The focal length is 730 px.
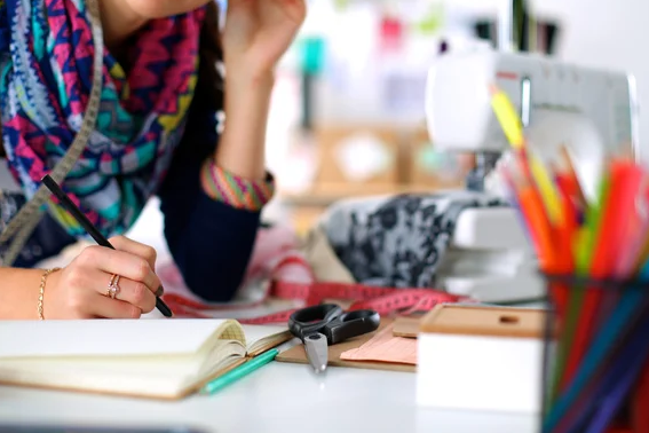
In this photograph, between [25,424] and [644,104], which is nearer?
[25,424]

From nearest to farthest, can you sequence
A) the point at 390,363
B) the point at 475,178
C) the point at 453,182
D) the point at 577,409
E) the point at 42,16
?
the point at 577,409, the point at 390,363, the point at 42,16, the point at 475,178, the point at 453,182

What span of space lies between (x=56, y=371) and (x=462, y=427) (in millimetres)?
308

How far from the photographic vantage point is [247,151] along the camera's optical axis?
1.13 metres

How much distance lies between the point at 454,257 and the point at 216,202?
39cm

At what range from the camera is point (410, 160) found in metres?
3.48

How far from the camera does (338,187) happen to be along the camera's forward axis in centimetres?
344

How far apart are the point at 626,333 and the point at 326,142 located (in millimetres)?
3205

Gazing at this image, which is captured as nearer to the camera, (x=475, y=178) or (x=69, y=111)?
(x=69, y=111)

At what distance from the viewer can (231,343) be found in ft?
2.10

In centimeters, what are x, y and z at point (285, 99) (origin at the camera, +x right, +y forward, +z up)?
(-20, 376, 61)

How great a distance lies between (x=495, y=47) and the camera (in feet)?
4.32

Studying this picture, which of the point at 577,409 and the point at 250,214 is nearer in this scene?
the point at 577,409

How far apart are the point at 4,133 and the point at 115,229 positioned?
0.24 meters

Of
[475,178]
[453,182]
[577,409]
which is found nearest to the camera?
[577,409]

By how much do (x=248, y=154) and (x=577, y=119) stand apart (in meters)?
0.55

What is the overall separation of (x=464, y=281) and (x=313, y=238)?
0.34 meters

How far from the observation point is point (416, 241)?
114 cm

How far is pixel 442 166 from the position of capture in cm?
338

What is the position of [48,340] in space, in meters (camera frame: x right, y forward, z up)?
(-0.23, 0.59, -0.10)

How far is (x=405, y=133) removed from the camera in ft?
11.9

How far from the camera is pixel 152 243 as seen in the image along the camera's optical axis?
1.52 meters

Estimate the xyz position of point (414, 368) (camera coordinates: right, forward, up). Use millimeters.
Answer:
(79, 638, -133)
